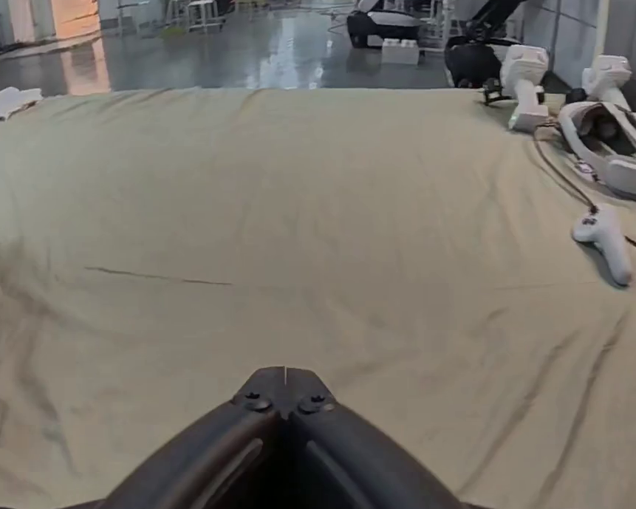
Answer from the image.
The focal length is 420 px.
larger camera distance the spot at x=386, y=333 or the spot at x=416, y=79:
The spot at x=416, y=79
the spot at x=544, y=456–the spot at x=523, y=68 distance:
80 centimetres
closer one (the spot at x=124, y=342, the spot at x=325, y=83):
The spot at x=124, y=342
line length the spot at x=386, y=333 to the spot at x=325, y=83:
283 centimetres
